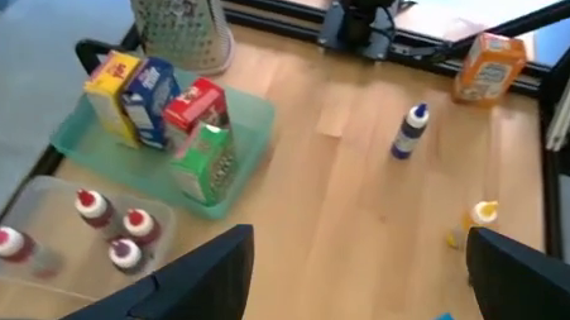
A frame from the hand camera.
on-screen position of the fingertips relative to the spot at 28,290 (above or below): Above.
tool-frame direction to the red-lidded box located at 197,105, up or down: Down.
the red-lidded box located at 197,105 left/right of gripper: Left.
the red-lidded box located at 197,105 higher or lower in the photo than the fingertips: Higher.
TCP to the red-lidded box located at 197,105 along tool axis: 0.407 metres.
